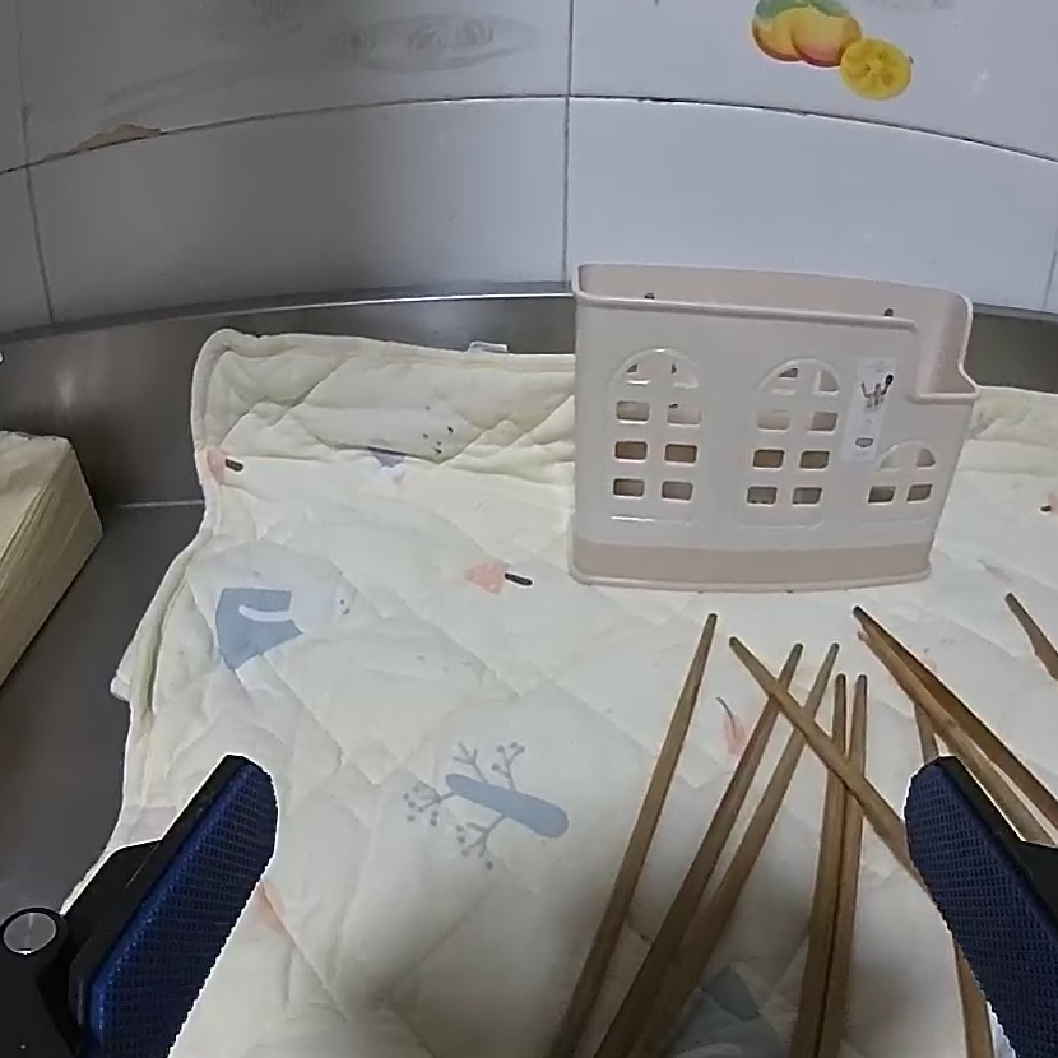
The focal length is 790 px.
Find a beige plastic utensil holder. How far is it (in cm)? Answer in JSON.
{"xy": [771, 430], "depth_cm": 33.4}
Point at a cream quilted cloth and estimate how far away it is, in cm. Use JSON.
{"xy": [375, 620], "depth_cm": 34.8}
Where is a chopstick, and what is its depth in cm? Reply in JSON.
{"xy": [586, 988], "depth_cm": 21.2}
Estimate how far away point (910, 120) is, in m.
0.388
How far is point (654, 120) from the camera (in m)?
0.383
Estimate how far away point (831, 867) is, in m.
0.246
